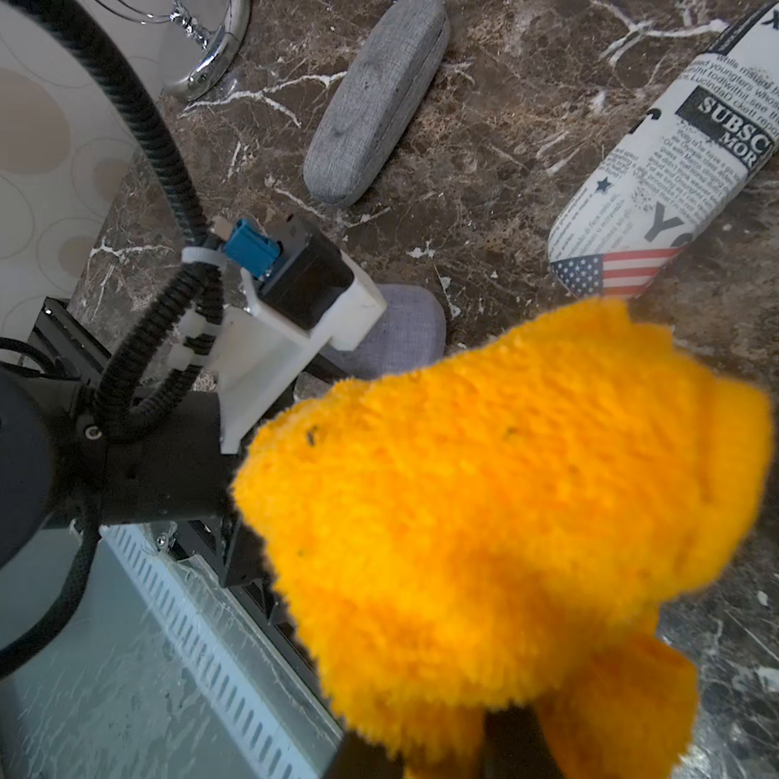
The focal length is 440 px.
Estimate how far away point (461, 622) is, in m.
0.063
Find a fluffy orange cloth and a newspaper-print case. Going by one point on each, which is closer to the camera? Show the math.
Fluffy orange cloth: at (494, 504), depth ≈ 6.5 cm
Newspaper-print case: at (698, 154), depth ≈ 21.3 cm
Comparison: 6.5 < 21.3
Closer: fluffy orange cloth
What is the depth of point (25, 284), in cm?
58.6
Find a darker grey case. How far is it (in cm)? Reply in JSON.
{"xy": [380, 102], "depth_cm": 32.4}
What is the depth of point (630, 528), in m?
0.064
